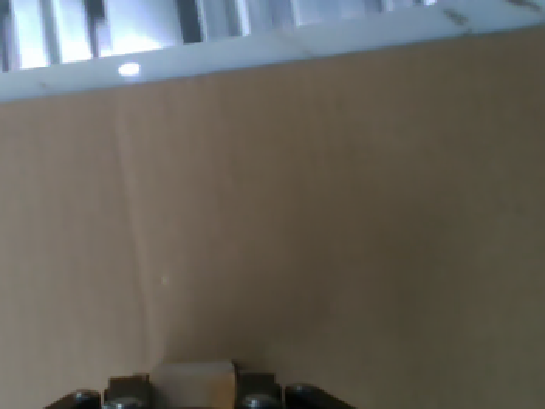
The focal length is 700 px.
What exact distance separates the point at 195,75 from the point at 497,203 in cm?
13.0

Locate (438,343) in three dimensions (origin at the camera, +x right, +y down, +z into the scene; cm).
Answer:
(6.4, 5.3, 27.9)

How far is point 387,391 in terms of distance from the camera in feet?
0.91

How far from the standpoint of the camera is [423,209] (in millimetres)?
284

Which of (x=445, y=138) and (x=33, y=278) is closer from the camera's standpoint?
(x=33, y=278)

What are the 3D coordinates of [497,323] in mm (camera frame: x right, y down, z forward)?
(87, 46, 283)

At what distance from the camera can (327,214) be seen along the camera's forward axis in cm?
28.0

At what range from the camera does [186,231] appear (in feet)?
0.90

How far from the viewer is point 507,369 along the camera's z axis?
281 mm

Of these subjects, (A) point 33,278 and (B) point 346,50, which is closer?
(A) point 33,278

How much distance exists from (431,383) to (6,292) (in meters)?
0.17

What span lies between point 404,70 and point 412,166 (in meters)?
0.04

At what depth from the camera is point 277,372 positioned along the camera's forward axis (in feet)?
0.89

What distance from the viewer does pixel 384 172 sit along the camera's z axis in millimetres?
284

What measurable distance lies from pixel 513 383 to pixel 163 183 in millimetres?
155

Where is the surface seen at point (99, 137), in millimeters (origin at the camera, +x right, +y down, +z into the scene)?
(-69, -27, 274)

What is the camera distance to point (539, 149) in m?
0.29

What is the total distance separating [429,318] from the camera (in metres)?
0.28

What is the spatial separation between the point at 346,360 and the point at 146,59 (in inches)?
5.68

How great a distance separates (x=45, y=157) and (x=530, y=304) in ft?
0.65
